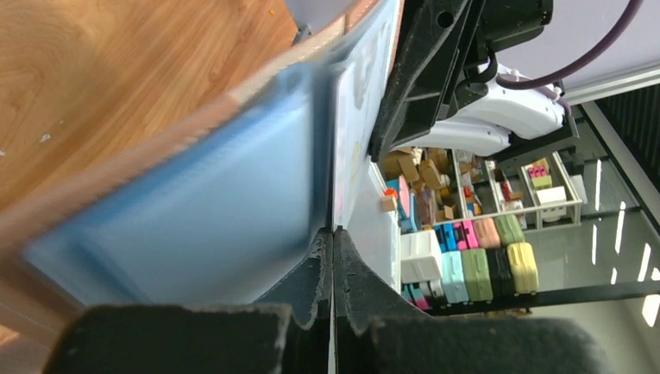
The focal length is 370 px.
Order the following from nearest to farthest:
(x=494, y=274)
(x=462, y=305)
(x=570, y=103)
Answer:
(x=570, y=103)
(x=494, y=274)
(x=462, y=305)

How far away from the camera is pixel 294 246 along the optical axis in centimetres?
12.6

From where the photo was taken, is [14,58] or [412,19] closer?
[412,19]

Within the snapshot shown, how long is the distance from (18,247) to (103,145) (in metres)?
0.22

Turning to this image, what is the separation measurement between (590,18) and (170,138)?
0.77m

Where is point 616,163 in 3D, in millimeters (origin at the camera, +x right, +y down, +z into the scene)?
(3303, -268, 4191)

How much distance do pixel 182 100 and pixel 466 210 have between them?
465.7 cm

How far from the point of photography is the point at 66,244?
6.6cm

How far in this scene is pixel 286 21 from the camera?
2.000ft

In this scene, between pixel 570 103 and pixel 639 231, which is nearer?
pixel 570 103

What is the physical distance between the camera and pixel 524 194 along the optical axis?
14.665ft

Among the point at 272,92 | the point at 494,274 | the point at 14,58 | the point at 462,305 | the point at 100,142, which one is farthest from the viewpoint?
the point at 462,305

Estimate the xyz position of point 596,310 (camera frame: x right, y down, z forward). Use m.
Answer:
(2.794, 1.293, 3.794)

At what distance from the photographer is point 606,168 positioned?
4.30m

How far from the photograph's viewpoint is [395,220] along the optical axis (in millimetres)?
999

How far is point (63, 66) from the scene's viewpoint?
24.4cm

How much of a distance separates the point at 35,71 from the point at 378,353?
27.9 centimetres

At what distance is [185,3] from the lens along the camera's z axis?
374 millimetres

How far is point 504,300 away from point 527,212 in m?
1.05

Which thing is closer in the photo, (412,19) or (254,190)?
(254,190)

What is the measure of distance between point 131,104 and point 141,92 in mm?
17

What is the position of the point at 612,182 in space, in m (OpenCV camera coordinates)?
(3.278, -0.050, 4.221)

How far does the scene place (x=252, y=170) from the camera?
8.9cm
